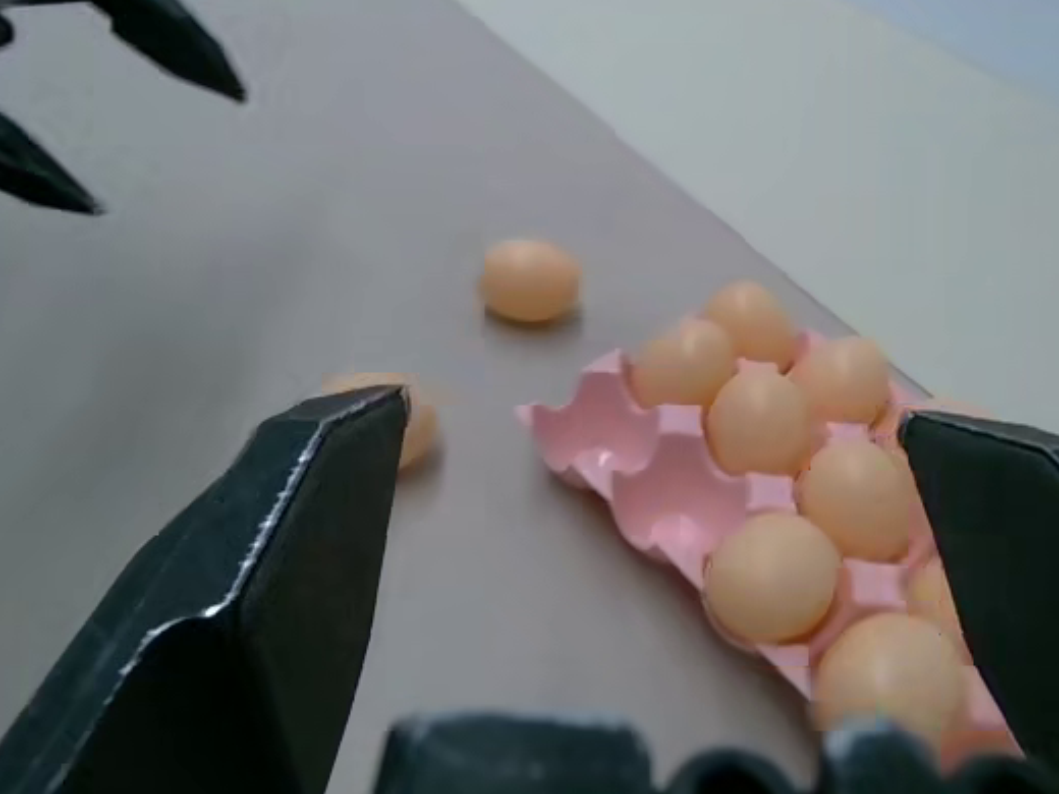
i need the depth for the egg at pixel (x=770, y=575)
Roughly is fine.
0.24 m
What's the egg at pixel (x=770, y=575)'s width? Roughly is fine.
0.04 m
